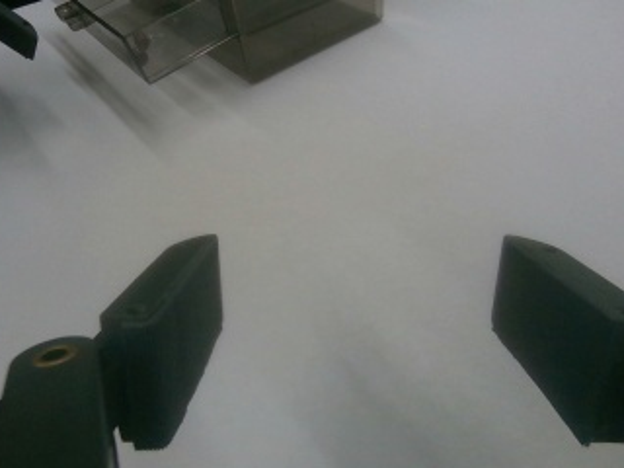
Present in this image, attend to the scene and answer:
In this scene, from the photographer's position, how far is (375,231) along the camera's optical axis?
0.210 metres

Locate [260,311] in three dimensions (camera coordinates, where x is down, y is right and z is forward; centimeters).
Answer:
(3.4, -2.3, 18.8)

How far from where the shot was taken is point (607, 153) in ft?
0.744

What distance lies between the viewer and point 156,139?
27.9 centimetres

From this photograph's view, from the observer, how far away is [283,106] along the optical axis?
11.33 inches

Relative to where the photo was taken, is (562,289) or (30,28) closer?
(562,289)

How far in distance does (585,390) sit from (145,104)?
0.314m

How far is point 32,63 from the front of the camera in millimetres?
368

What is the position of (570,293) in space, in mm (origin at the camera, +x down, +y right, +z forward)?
(11, 46, 74)

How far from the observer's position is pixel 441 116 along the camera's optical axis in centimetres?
26.3

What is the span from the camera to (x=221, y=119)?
285 millimetres

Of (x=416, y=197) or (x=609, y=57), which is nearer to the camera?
(x=416, y=197)

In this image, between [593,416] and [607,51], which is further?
[607,51]

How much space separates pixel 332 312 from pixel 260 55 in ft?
0.663

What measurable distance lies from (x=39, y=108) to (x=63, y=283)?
181mm

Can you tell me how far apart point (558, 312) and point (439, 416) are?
0.091 meters

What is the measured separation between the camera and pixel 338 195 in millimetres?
228

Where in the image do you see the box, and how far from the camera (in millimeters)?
(240, 30), 278 millimeters
